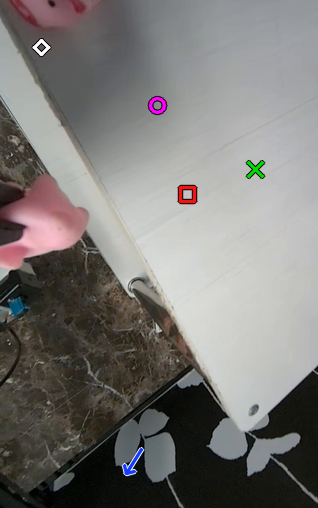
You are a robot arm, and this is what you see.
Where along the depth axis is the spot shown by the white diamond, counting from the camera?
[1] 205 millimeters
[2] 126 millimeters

2

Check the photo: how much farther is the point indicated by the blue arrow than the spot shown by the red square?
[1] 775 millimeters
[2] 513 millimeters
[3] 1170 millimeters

2

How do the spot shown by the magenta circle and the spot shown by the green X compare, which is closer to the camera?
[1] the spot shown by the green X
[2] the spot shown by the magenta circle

2

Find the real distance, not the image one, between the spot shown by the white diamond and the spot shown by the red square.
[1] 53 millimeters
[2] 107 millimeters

2

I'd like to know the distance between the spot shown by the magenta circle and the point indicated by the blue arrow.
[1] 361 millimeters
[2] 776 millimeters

2

